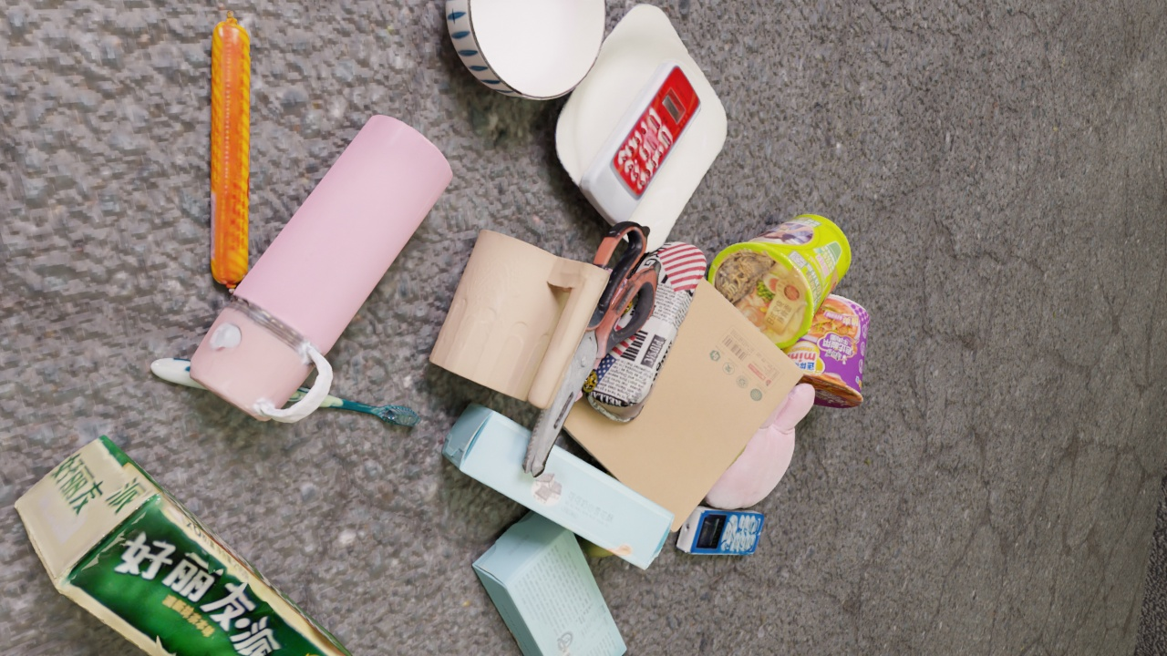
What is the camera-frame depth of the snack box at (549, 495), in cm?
64.6
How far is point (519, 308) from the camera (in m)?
0.559
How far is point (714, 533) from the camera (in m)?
0.886
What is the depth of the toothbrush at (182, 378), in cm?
55.7
